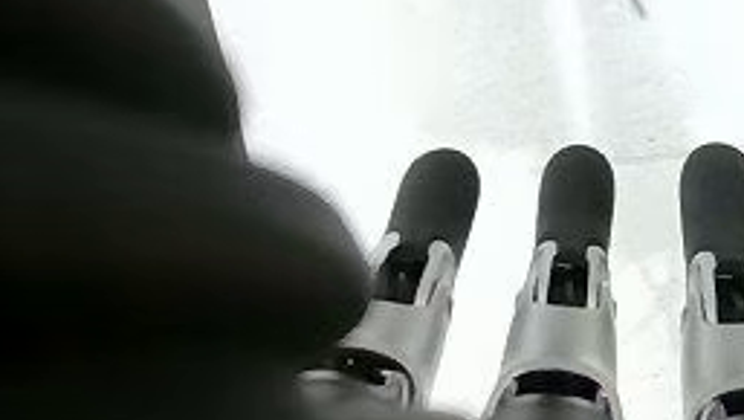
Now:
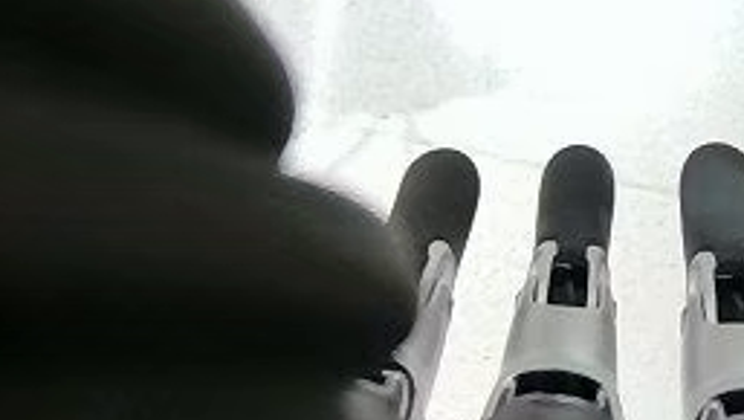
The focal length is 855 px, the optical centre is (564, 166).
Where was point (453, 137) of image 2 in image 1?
[717, 139]
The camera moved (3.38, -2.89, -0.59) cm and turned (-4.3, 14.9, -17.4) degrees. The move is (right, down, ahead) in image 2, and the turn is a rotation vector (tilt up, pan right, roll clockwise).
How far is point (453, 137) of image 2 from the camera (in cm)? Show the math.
In image 1: (717, 139)
Lens distortion: small
With the camera's turn undone = (717, 139) rotated by (4.3, -14.9, 17.4) degrees = (507, 89)
Disparity in x = 507 - 453 = 54 px
Pixels from centre = 507 - 564 = -57 px
Depth = (focal length * move right - pixels from centre * move ahead) / disparity = (855 * 3.38 - (-57) * (-0.59)) / 54 = (2889.9 - 33.63) / 54 = 2856.27 / 54 = 52.9 cm
